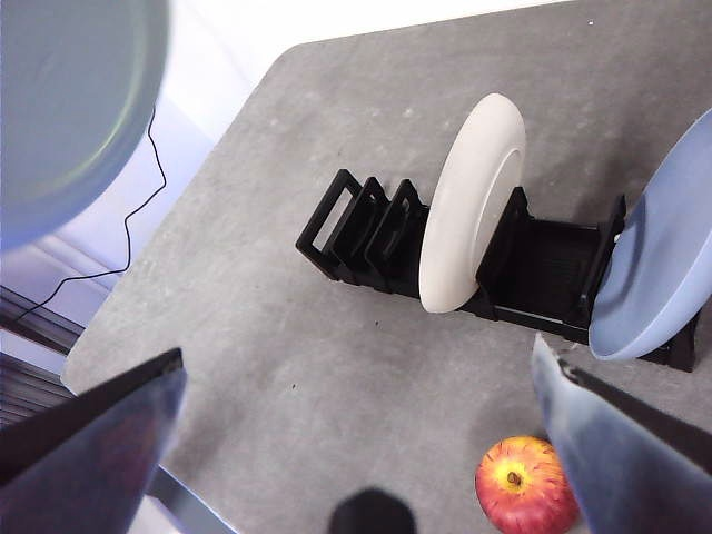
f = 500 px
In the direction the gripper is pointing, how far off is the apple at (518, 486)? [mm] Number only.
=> 157
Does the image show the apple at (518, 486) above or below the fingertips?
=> Below
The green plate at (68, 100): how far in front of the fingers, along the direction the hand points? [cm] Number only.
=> 10.2
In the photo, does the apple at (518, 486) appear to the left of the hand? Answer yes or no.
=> No
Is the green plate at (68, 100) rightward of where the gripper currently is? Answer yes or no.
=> No
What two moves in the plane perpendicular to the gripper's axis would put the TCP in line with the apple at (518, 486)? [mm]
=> 108 right, then 200 down
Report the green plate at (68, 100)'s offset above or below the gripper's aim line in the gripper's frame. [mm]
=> 61 up
